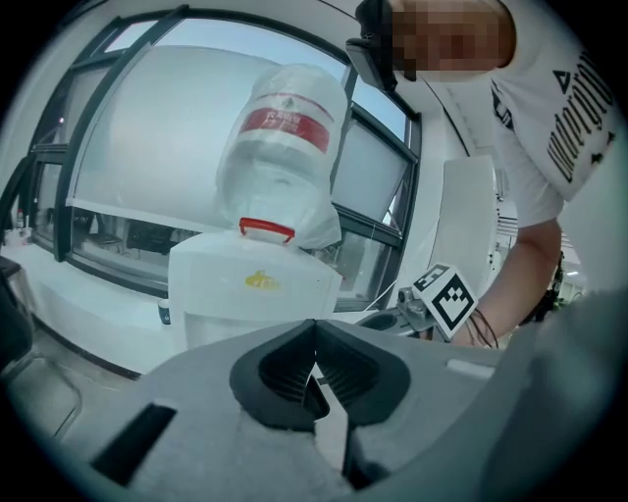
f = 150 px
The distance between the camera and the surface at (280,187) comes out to 25 cm.
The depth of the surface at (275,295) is 23 cm.
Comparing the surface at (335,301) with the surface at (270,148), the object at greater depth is the surface at (335,301).
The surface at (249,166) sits 24 cm from the camera.
